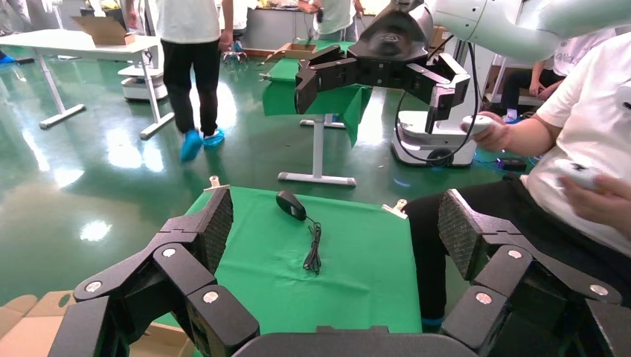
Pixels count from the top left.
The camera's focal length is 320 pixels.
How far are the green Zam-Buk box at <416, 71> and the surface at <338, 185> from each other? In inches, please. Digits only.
not found
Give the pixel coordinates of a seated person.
<574, 156>
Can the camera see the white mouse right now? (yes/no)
no
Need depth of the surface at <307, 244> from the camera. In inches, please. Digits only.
30.0
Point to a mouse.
<291, 204>
